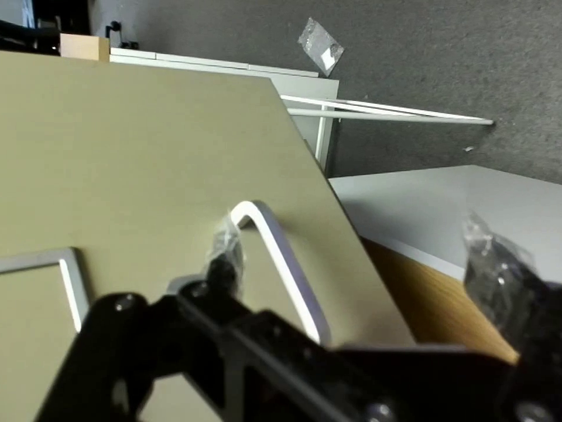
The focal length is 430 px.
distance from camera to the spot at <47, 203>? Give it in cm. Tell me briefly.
20.7cm from the camera.
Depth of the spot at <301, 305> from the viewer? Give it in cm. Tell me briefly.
The camera is 20.4cm from the spot at <301, 305>.
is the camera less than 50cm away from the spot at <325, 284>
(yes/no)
yes
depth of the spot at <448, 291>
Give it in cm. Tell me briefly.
It's 41.0cm away.
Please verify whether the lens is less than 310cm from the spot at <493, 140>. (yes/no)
yes
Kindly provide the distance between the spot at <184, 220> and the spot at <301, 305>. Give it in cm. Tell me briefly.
About 8.2cm, straight-line.
